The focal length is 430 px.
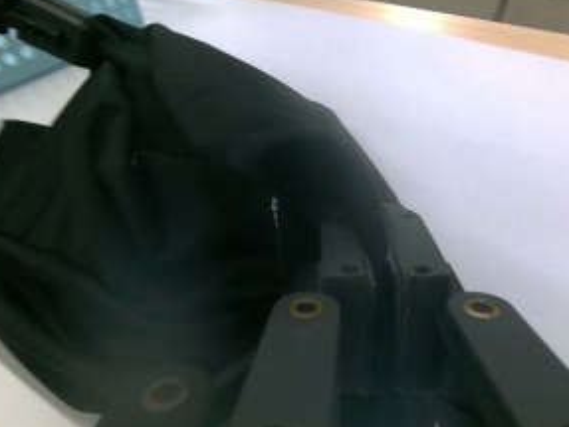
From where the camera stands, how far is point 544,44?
0.38 m

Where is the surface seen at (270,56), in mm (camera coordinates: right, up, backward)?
(-11, 139, -385)

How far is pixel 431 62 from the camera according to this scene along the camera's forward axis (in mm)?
341

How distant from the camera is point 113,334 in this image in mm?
171

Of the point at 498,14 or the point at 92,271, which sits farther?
the point at 498,14

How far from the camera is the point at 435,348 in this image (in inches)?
2.98

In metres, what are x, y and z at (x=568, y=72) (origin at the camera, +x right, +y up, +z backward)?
(0.214, 0.107, -0.303)

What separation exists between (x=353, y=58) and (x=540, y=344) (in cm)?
34.1

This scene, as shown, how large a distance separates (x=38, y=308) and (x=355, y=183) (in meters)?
0.15

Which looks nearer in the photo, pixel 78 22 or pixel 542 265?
pixel 542 265

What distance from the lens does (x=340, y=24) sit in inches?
16.47

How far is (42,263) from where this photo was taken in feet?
0.64

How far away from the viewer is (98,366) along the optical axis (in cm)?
16.9

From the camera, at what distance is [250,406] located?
0.168 ft

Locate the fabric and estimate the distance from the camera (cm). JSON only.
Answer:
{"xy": [135, 203], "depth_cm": 19.6}

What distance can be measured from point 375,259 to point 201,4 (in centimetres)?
49.8

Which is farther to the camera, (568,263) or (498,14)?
(498,14)

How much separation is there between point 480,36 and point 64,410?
0.45 metres
